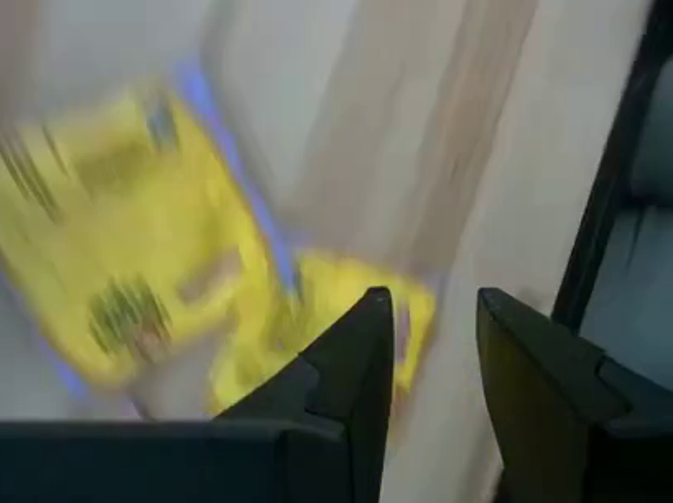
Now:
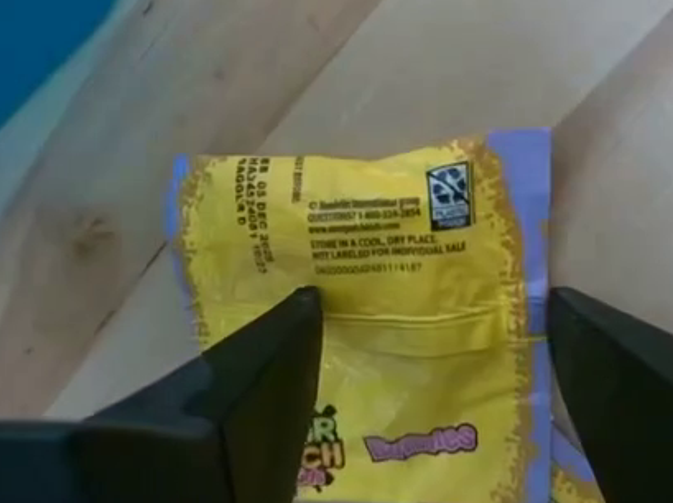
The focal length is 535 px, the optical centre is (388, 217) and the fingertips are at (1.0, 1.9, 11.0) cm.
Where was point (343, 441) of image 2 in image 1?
[160, 298]
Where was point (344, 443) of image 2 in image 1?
[161, 298]
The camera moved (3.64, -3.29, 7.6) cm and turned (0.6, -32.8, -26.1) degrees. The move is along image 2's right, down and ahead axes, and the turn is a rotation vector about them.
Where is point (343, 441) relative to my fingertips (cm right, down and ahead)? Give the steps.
Same point in image 1: (160, 298)
Lens distortion: small
Without the rotation = (160, 298) rotated by (-0.6, 32.8, 26.1) degrees = (457, 264)
Parallax in y = 264 - 441 = -177 px
Pixels from centre = 264 - 217 = 47 px
Depth = (focal length * move down - pixels from centre * move ahead) / parallax = (535 * (-3.29) - 47 * 7.6) / (-177) = (-1760.15 - 357.2) / (-177) = -2117.35 / (-177) = 12.0 cm
Right of the camera = (x - centre x) * depth / focal length = (343 - 388) * 12.0 / 535 = -1.0 cm
Down from the camera = (y - centre y) * depth / focal length = (441 - 217) * 12.0 / 535 = 5.0 cm
Offset = (right, down, depth) - fingertips = (-1.0, 5.0, 12.0) - (1.0, 1.9, 11.0) = (-2.0, 3.1, 1.0) cm
Is that point where the fingertips would close? no
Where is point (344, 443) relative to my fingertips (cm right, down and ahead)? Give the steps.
Same point in image 1: (161, 298)
Lens distortion: small
Without the rotation = (161, 298) rotated by (-0.6, 32.8, 26.1) degrees = (458, 264)
Parallax in y = 264 - 443 = -179 px
Pixels from centre = 264 - 217 = 47 px
Depth = (focal length * move down - pixels from centre * move ahead) / parallax = (535 * (-3.29) - 47 * 7.6) / (-179) = (-1760.15 - 357.2) / (-179) = -2117.35 / (-179) = 11.8 cm
Right of the camera = (x - centre x) * depth / focal length = (344 - 388) * 11.8 / 535 = -1.0 cm
Down from the camera = (y - centre y) * depth / focal length = (443 - 217) * 11.8 / 535 = 5.0 cm
Offset = (right, down, depth) - fingertips = (-1.0, 5.0, 11.8) - (1.0, 1.9, 11.0) = (-2.0, 3.1, 0.8) cm
Is that point where the fingertips would close? no
